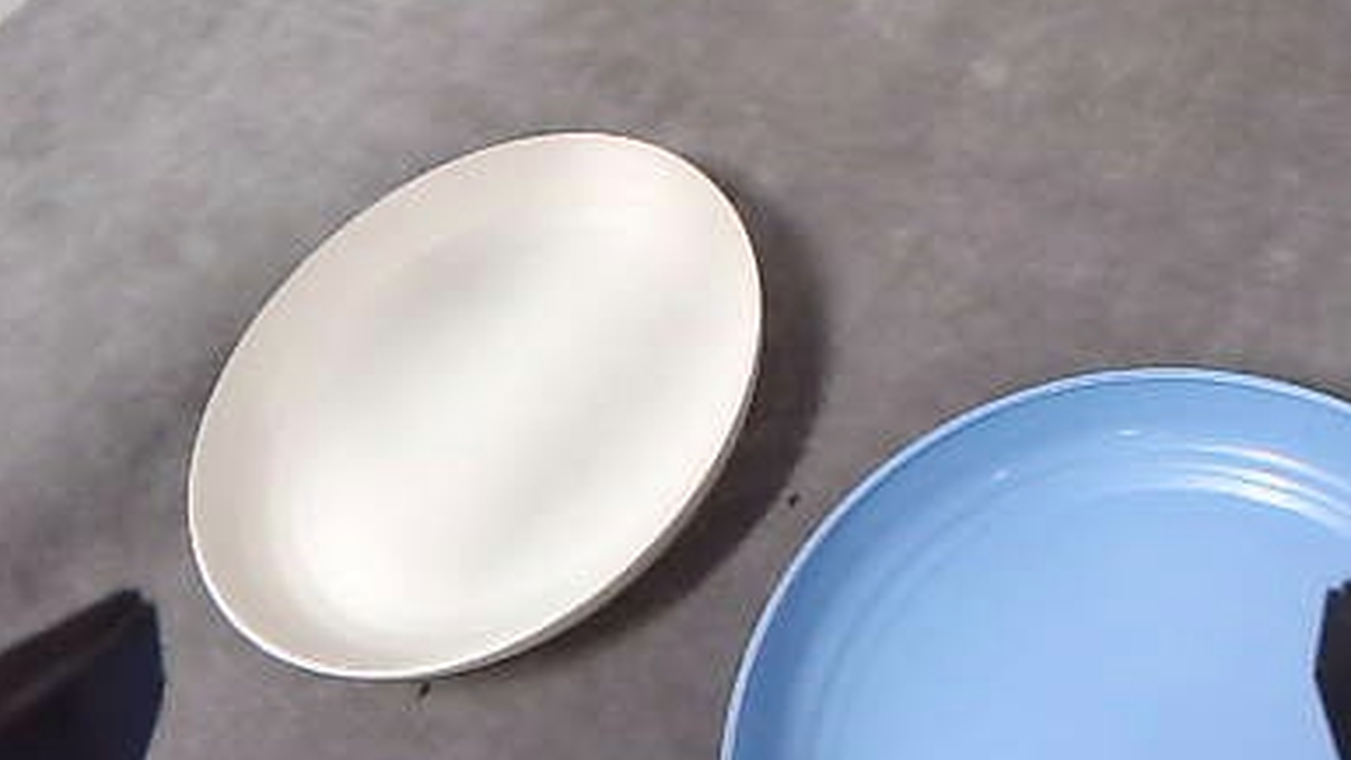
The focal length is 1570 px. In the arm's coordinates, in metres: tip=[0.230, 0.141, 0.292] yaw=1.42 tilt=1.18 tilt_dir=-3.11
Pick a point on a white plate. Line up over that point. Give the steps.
White plate: pixel (484, 408)
Where the gripper would land: below the picture
Gap right in the picture ≈ -0.192 m
Gap up in the picture ≈ 0.258 m
Picture right, in the arm's axes = (cos(yaw), sin(yaw)) = (cos(1.42), sin(1.42)) = (0.150, 0.989)
Picture up, in the arm's axes = (-sin(yaw), cos(yaw)) = (-0.989, 0.150)
Move = gap right × picture right + gap up × picture up = -0.192 × (0.150, 0.989) + 0.258 × (-0.989, 0.150) = (-0.284, -0.151) m
Goal = tip + move = (0.230, 0.141) + (-0.284, -0.151) = (-0.054, -0.010) m
Length of the move = √((-0.284)² + (-0.151)²) = 0.322 m
Already lined up (within 0.02 m)? 0.322 ≥ 0.02, so no
